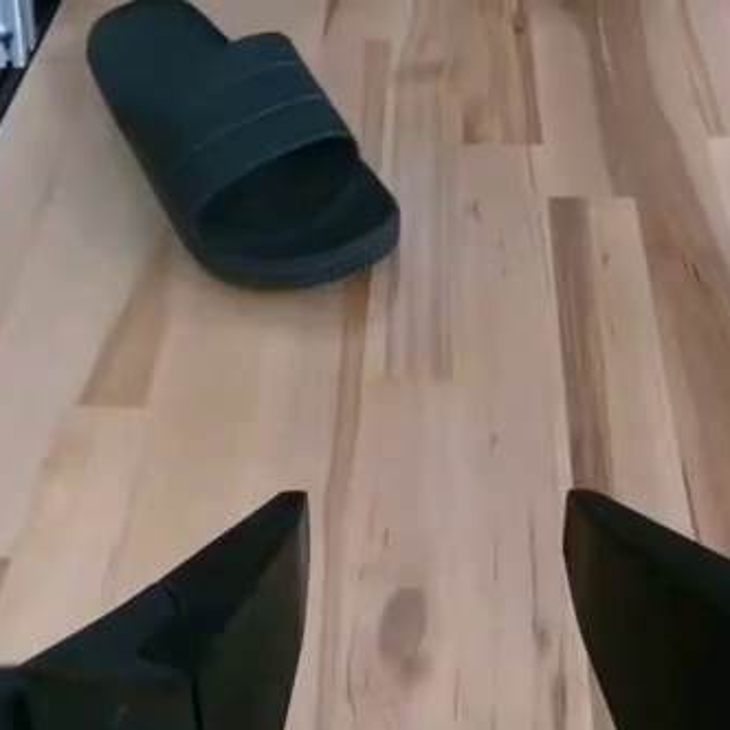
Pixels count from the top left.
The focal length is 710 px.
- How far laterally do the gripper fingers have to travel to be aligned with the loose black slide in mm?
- Left: 71 mm
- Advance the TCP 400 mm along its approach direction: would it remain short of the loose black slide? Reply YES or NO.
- NO
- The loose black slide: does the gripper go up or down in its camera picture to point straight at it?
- Up
